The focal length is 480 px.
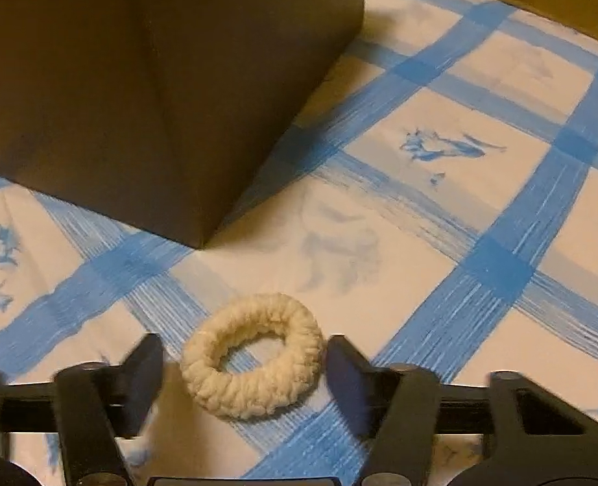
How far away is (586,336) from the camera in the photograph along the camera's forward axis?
6.65 inches

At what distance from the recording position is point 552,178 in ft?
0.75

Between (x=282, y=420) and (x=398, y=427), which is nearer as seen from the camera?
(x=398, y=427)

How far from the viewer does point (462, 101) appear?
27.2 cm

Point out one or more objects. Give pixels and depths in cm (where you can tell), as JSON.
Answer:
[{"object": "bench", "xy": [537, 248], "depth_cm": 19.9}, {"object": "cream rope ring", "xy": [251, 355]}]

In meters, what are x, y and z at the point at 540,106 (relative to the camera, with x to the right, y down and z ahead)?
(0.153, -0.082, 0.268)

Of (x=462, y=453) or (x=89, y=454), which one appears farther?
(x=462, y=453)

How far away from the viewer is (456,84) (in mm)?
284

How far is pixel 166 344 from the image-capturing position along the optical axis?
0.579ft

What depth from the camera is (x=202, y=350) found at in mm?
158

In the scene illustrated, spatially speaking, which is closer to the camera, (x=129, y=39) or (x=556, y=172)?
(x=129, y=39)

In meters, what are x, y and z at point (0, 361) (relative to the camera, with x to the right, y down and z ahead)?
(-0.121, 0.051, 0.169)

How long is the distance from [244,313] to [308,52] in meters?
0.16

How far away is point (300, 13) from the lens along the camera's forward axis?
0.750ft

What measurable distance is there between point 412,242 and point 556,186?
91 mm

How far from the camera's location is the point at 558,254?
0.20 m

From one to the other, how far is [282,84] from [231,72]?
56mm

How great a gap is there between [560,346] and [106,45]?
19.6 centimetres
